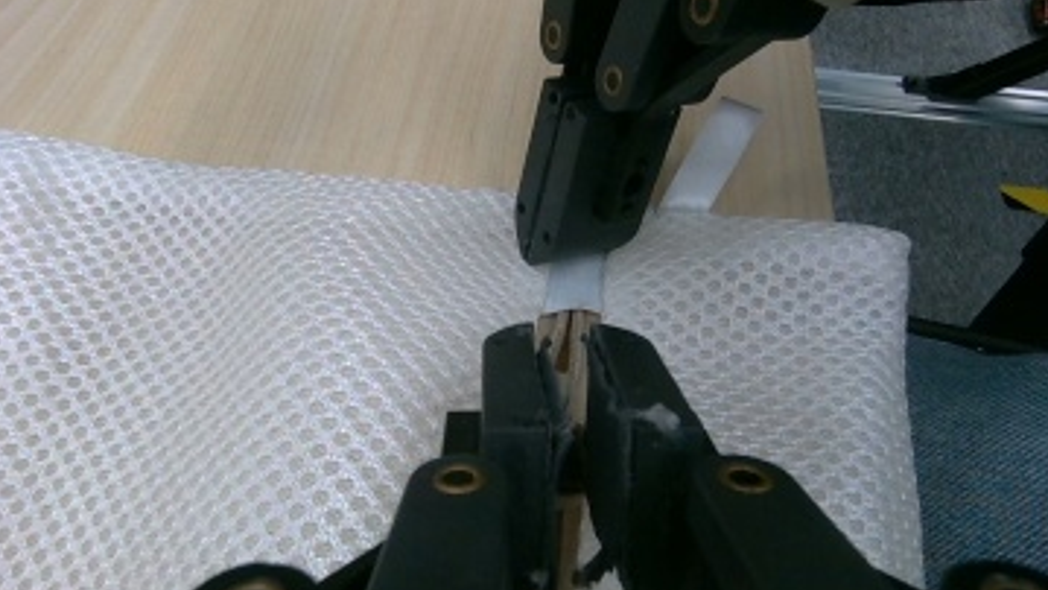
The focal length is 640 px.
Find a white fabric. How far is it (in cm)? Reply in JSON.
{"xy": [191, 334], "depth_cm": 13.7}
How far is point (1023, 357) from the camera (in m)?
0.20
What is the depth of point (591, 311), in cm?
13.8
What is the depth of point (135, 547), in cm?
11.6
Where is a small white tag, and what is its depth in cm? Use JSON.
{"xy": [722, 138], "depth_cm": 14.7}
